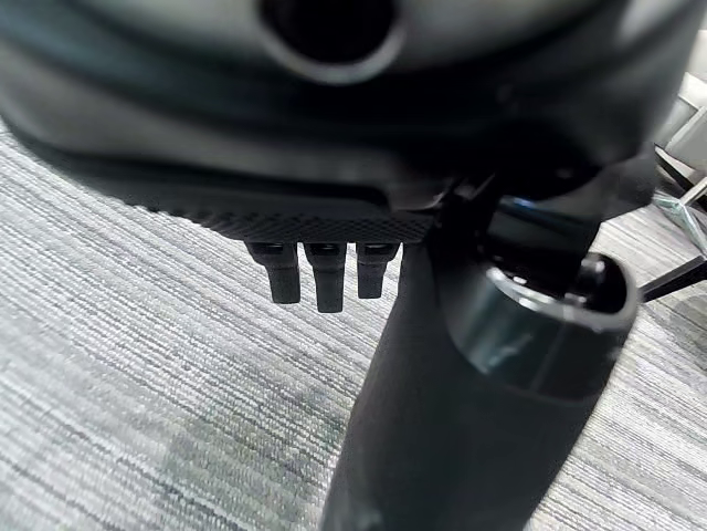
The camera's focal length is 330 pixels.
Is pixel 637,166 located more distant from the camera compared to pixel 82,235? Answer yes or no.
No
Is the separation between pixel 388,503 and the camera under 4 centimeters? Answer yes or no.
No
what is distance of pixel 116,446 to the camera
In cm, please. Roughly is fine.
Approx. 16 centimeters
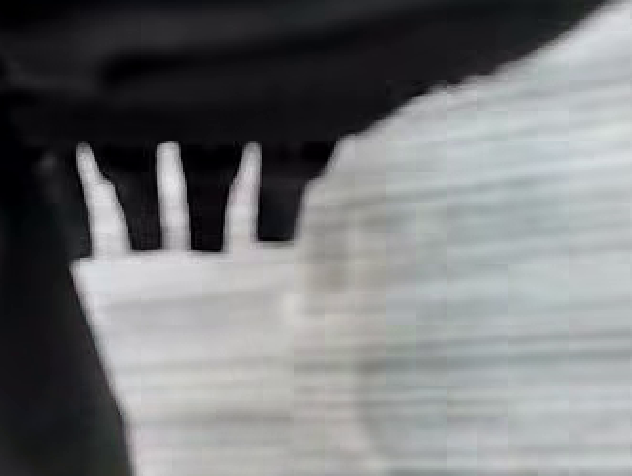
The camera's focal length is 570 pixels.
Is pixel 361,155 located more distant from the camera compared to pixel 52,192? Answer yes or no.
Yes
Is the separation between pixel 281,138 and the camera under 15 centimeters? Answer yes or no.
Yes
what is distance of pixel 333,312 to the camera
In cm, please. Roughly is fine.
Approx. 58 centimeters
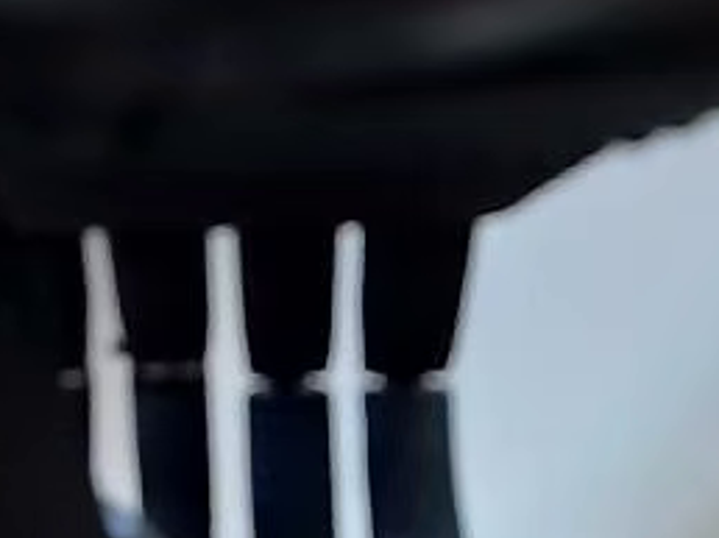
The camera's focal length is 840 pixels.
Is pixel 37,199 located more distant from the camera compared to pixel 140,380? Answer yes or no.
No
Is the separation between pixel 26,475 and the camera under 3 centimeters? Answer yes or no.
No
what is distance of pixel 466,202 to the camera
In cm, please. Roughly is fine.
Approx. 8 centimeters
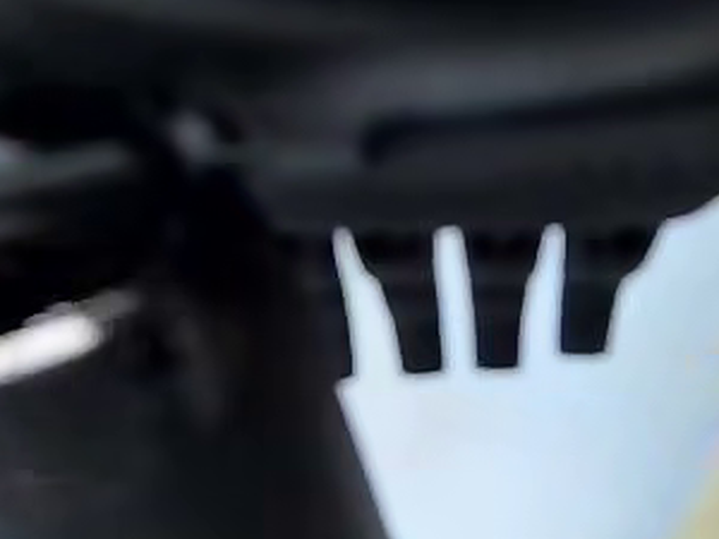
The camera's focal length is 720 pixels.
Is the separation between pixel 279,461 and the camera under 10 centimeters? Answer yes or no.
Yes
what is distance of pixel 329,418 to the camera
In cm, please. Roughly is fine.
Approx. 7 centimeters
